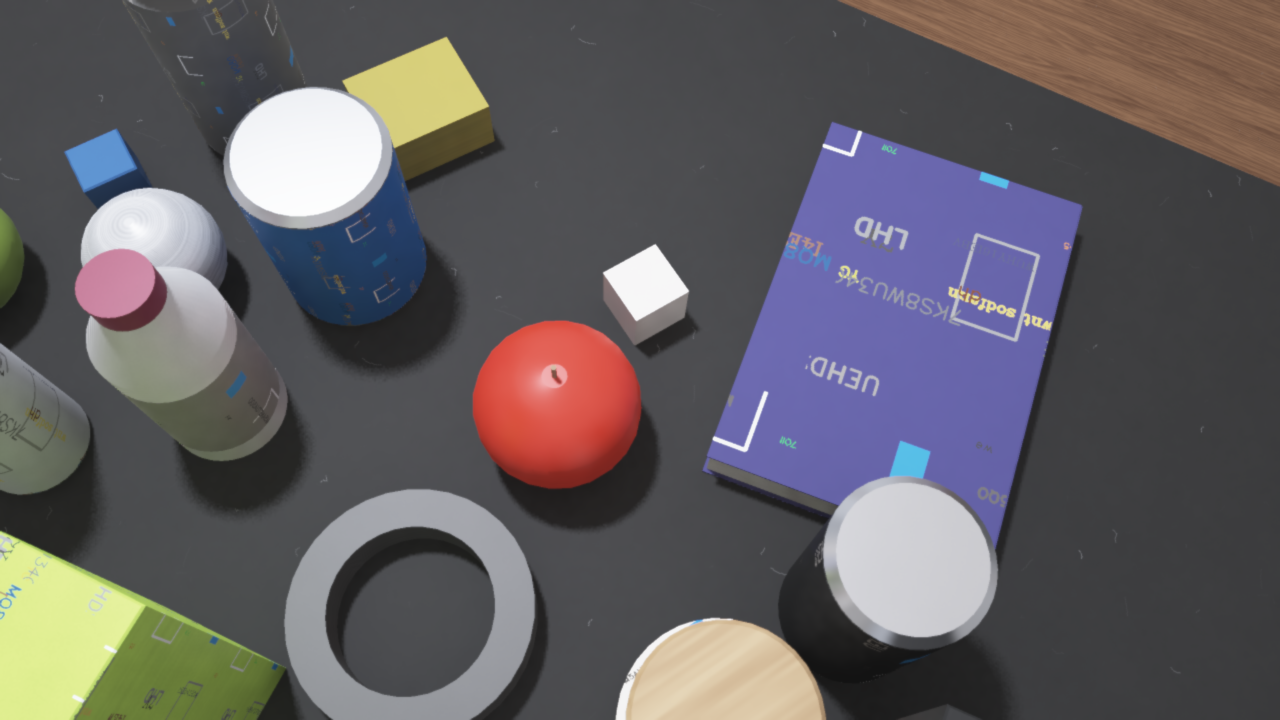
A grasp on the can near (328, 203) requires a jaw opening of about 0.07m.
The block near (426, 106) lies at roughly 0.58m from the camera.
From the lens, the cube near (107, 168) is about 0.56m away.
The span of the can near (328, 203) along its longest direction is 0.12m.
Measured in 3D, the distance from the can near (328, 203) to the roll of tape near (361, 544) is 0.16m.
